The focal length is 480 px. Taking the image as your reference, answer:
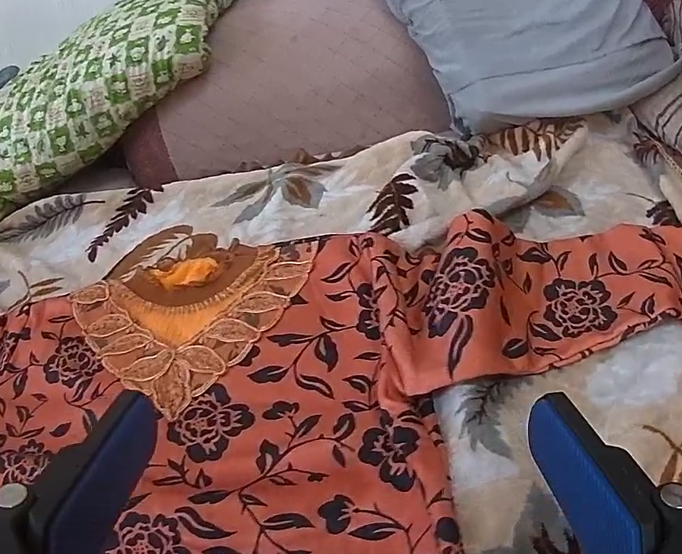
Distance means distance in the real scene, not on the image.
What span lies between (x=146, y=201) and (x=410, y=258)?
39.9 cm

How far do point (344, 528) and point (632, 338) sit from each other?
270 millimetres

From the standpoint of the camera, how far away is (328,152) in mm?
705

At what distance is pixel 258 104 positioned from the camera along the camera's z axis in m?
0.679

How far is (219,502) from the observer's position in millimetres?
297

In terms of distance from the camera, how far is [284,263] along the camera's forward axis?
0.496m

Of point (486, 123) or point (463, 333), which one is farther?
point (486, 123)

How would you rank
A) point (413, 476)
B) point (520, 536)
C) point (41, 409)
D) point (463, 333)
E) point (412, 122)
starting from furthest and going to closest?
point (412, 122)
point (41, 409)
point (463, 333)
point (413, 476)
point (520, 536)

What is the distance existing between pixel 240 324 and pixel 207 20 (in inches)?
18.53

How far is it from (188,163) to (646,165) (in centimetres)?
66.0

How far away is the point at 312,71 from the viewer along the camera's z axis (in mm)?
665

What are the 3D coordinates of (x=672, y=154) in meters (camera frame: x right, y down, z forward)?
(0.434, -0.154, 0.507)

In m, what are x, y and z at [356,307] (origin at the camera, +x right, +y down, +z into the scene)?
(0.014, 0.028, 0.432)

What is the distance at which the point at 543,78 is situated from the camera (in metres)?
0.523

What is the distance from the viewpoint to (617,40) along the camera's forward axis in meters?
0.520

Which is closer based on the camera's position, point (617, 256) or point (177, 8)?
point (617, 256)

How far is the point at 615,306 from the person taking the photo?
1.224 feet

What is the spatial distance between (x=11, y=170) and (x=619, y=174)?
860 mm

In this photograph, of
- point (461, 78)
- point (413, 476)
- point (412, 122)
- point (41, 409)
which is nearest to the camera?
point (413, 476)

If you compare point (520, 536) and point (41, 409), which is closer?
point (520, 536)

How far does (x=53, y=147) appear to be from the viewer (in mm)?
614

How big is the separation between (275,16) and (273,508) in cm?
69.7

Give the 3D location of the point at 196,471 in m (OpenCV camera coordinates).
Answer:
(-0.110, 0.149, 0.336)
